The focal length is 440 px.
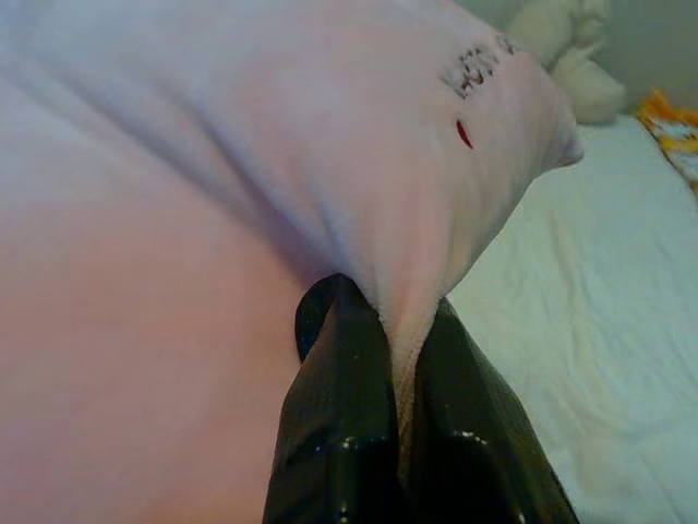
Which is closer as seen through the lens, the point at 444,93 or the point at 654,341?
the point at 444,93

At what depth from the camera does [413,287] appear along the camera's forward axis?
7.3cm

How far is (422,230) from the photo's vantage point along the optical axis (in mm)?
82

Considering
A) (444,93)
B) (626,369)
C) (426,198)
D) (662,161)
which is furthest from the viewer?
(662,161)

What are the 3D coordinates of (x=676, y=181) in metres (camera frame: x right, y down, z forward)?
(0.691, -0.160, 0.936)

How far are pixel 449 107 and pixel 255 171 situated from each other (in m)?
0.06

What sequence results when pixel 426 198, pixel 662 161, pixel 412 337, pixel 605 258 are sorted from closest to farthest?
pixel 412 337, pixel 426 198, pixel 605 258, pixel 662 161

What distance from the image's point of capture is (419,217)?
0.08 meters

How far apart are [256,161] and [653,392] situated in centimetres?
50.6

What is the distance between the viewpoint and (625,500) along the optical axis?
1.279ft

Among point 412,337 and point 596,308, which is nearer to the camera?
point 412,337

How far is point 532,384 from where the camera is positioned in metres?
0.45

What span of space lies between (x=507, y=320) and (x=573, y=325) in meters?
0.08

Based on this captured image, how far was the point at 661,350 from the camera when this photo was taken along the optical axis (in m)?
0.50

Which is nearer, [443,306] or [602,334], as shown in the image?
[443,306]

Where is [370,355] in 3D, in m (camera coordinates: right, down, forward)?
(0.003, 0.014, 0.062)

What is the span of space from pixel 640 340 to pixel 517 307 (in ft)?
0.46

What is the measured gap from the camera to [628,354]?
492 mm

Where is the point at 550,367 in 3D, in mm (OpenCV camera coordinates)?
(211, 114, 465)

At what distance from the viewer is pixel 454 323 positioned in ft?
0.23

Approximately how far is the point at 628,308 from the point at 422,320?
23.55 inches

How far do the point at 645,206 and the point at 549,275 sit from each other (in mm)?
381

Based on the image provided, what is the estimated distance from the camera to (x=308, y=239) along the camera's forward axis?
10.2 cm
